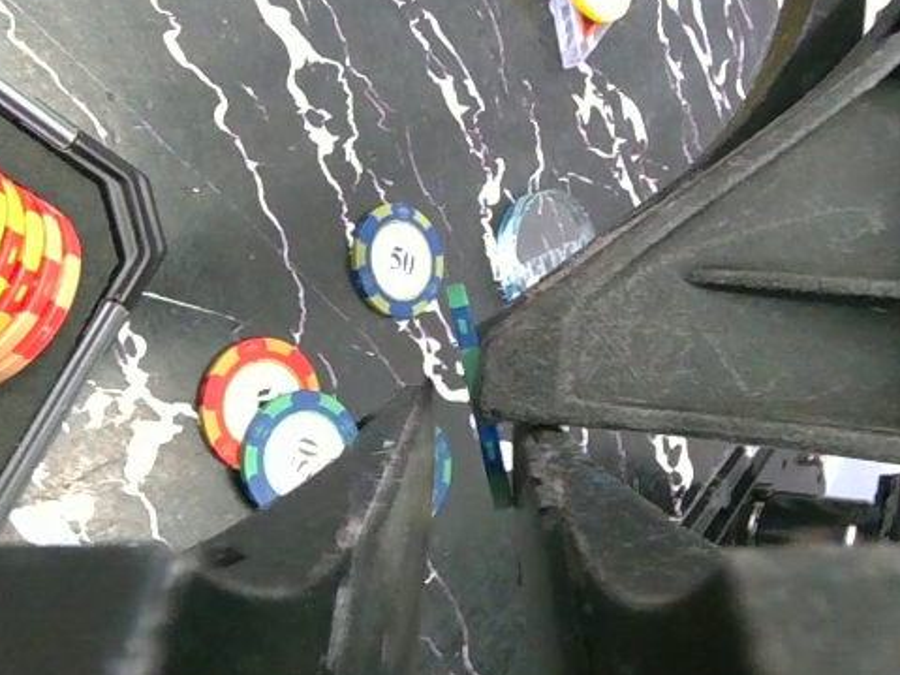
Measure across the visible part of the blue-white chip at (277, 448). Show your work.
Actual size ≈ 3.6 cm
Edges: (241, 475), (338, 404)
Size in pixels = √((338 − 241)² + (475 − 404)²) = 120 px
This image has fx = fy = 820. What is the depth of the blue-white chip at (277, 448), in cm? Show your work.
Distance from the camera = focal length × actual size ÷ size in pixels = 820 × 3.6 ÷ 120 = 24.6 cm
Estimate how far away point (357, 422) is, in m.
0.271
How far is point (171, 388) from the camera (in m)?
0.223
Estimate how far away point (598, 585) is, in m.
0.064
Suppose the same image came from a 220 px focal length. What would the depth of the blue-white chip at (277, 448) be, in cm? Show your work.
Distance from the camera = focal length × actual size ÷ size in pixels = 220 × 3.6 ÷ 120 = 6.6 cm
